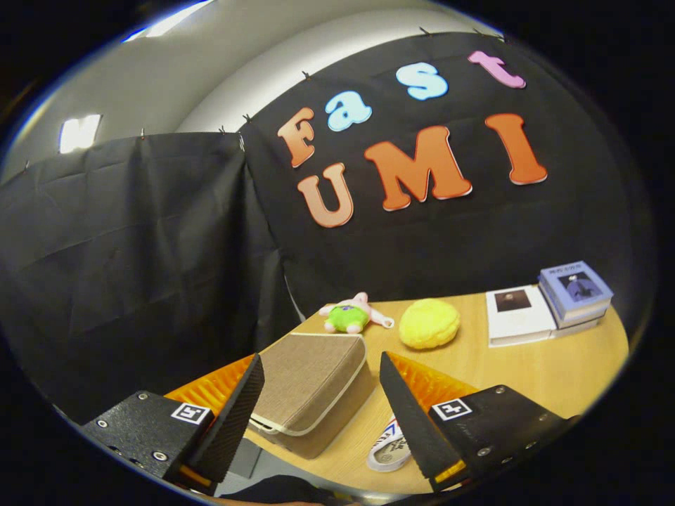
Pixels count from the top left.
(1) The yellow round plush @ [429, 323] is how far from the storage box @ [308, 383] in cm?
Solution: About 32.0 cm.
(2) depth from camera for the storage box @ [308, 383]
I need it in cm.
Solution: About 29.2 cm.
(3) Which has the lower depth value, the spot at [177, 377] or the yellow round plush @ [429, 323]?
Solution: The yellow round plush @ [429, 323].
